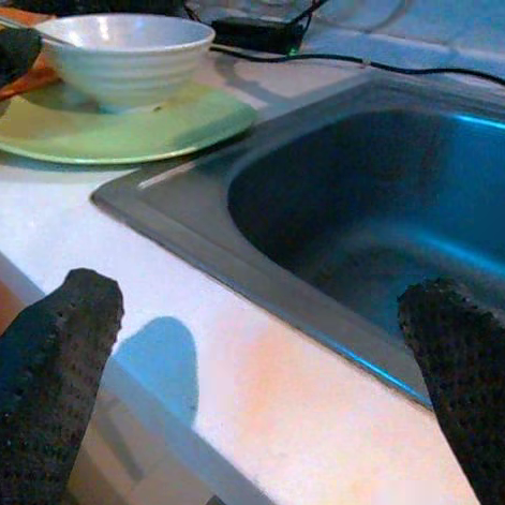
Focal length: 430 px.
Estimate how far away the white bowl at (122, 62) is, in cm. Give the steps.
Real span ≈ 11.9 cm
Edges: (52, 62), (198, 62)
Span in pixels = 198 - 52 = 146 px
Depth = focal length · real span / span in pixels = 430 · 11.9 / 146 = 35.0 cm
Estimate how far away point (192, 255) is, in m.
0.231
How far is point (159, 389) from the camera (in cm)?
16.7
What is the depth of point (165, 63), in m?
0.343
